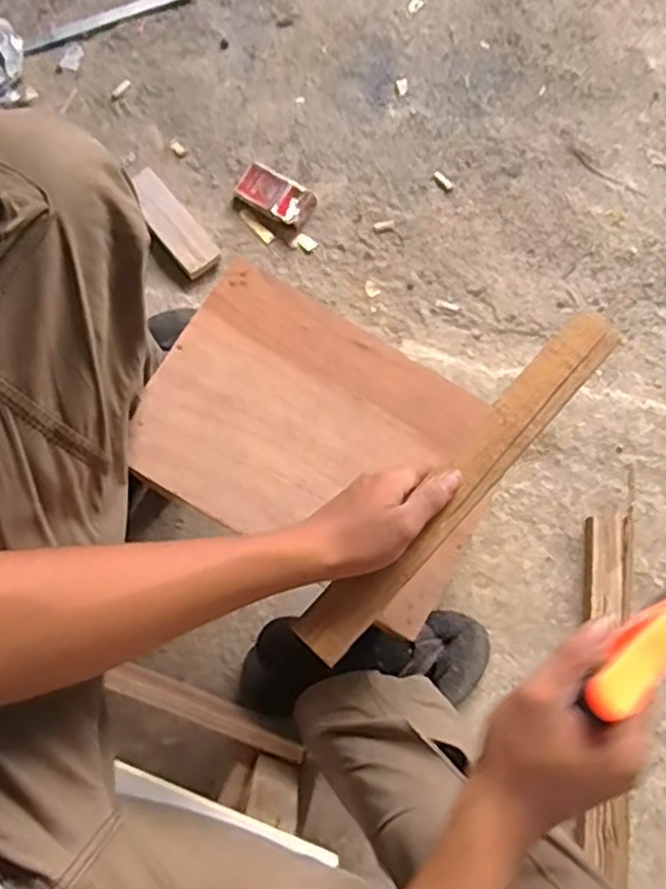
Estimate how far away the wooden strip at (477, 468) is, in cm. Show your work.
Edges: (607, 320), (311, 648)
True size ≈ 33.3 cm
Size in the image = √((607 - 311)² + (648 - 320)²) = 442 px
Focal length ≈ 700 px
Depth = focal length · true size / size in the image = 700 · 33.3 / 442 = 52.7 cm
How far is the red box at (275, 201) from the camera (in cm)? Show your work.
Edges: (240, 177), (311, 216)
True size ≈ 10.7 cm
Size in the image = √((311 - 240)² + (216 - 177)²) = 81 px
Depth = focal length · true size / size in the image = 700 · 10.7 / 81 = 92.5 cm
